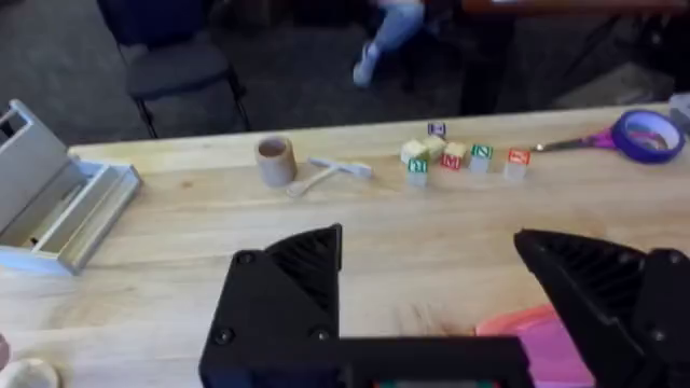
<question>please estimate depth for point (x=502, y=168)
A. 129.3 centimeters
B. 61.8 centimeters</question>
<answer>B</answer>
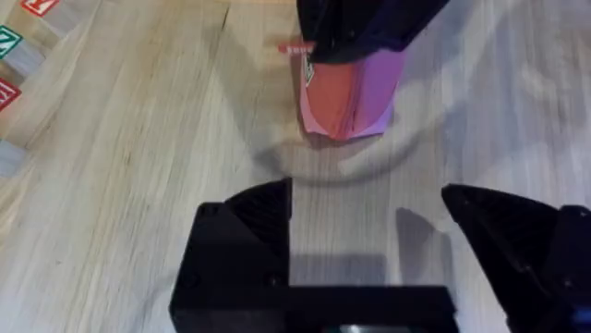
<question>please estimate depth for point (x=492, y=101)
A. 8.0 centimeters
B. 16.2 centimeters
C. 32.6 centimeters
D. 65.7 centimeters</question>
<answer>C</answer>
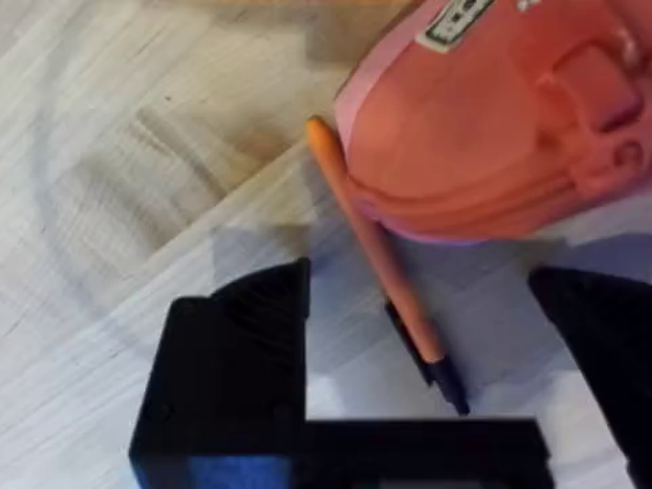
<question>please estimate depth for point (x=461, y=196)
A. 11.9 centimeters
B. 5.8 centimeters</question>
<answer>A</answer>
